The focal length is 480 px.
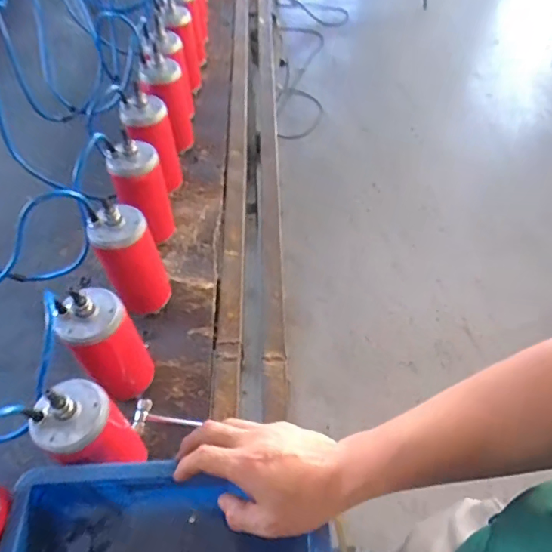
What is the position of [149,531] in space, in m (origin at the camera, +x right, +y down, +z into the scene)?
(-0.132, 0.265, 0.502)

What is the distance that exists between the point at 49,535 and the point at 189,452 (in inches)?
6.77

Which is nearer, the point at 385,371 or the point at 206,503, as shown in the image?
the point at 206,503

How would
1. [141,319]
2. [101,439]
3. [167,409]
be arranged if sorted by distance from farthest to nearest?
[141,319] > [167,409] > [101,439]

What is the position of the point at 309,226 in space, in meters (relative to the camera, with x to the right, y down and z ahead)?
(0.128, -0.185, 1.794)

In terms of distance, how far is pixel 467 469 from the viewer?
390 millimetres

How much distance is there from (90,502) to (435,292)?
137.3 cm

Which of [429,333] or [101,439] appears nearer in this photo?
[101,439]

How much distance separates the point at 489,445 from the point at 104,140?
2.011 feet

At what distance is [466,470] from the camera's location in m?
0.393

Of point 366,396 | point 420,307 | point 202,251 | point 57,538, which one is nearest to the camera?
point 57,538

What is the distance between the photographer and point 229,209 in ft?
2.865

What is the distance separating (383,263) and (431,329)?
0.988 ft

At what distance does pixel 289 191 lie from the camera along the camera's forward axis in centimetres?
188.2

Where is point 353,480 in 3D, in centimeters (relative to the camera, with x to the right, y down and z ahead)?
(6.5, 17.0, 39.8)

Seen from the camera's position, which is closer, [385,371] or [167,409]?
[167,409]

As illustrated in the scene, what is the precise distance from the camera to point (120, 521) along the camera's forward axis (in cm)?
50.0

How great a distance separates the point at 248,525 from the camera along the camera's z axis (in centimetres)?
41.4

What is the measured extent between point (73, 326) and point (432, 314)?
1.310 m

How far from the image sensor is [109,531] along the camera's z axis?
49.3 cm

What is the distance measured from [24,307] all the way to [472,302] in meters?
1.377

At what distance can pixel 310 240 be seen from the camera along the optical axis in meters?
1.778

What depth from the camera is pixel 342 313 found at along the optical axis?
163.4 centimetres
